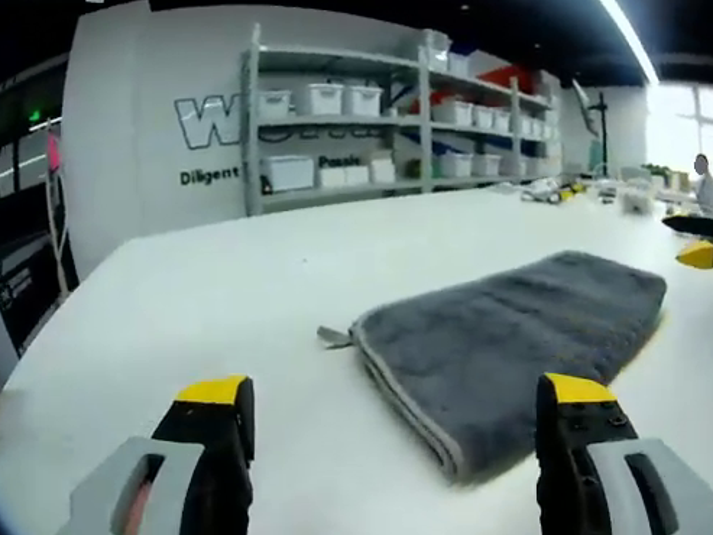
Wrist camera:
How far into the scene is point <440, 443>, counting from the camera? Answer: 0.144 meters.
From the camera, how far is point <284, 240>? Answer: 0.680 meters.
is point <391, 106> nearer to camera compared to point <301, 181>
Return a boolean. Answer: False
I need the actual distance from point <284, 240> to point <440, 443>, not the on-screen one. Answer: 0.595 meters.
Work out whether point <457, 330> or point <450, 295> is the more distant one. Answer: Point <450, 295>.
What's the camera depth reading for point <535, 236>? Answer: 0.576 meters.
